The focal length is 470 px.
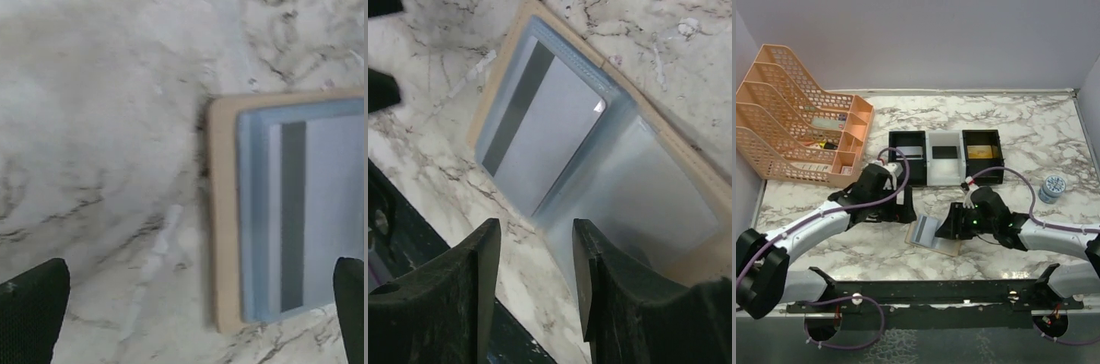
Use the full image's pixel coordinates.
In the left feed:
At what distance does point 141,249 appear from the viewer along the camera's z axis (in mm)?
195

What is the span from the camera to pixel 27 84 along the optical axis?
16.8cm

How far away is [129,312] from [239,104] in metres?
0.10

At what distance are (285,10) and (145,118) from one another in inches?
2.89

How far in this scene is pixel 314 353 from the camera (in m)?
0.24

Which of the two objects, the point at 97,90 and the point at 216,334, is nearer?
the point at 97,90

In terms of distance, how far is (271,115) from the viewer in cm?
19.0

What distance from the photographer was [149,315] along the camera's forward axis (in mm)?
203

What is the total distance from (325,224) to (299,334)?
6.5 cm

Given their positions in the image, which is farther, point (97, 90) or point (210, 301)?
point (210, 301)

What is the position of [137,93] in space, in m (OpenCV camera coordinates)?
(-0.016, -0.033, 0.181)

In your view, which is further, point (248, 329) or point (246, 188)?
point (248, 329)

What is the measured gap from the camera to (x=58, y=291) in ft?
0.46

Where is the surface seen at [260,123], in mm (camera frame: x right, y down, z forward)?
(32, -23, 189)

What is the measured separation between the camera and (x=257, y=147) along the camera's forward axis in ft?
0.62

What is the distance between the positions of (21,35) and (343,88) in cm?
13.5

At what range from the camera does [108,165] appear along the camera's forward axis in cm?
18.3
